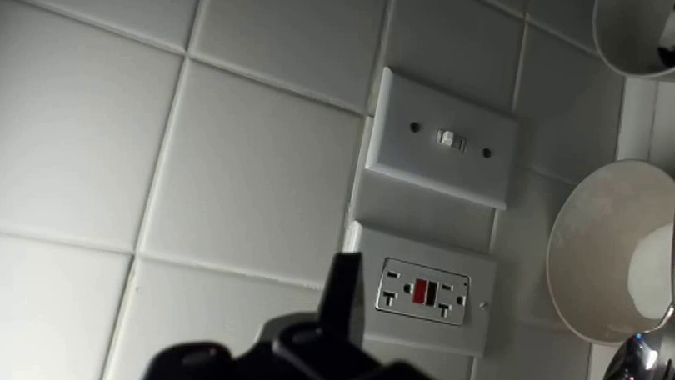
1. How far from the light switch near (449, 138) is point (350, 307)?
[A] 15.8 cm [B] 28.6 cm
[B]
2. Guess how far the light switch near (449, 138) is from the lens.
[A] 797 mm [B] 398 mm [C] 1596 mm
[B]
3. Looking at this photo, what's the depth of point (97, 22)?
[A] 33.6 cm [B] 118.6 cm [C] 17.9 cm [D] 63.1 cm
[A]
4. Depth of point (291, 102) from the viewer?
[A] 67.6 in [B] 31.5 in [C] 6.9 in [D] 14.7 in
[D]
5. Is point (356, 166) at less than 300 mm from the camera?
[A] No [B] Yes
[A]
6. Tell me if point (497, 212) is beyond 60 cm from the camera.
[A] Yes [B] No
[B]
